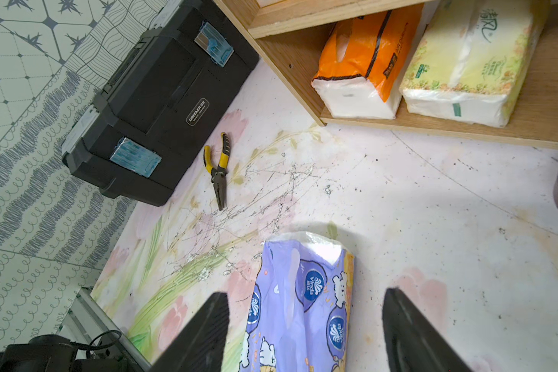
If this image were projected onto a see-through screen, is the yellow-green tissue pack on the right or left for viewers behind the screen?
left

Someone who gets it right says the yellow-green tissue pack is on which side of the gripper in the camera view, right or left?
right

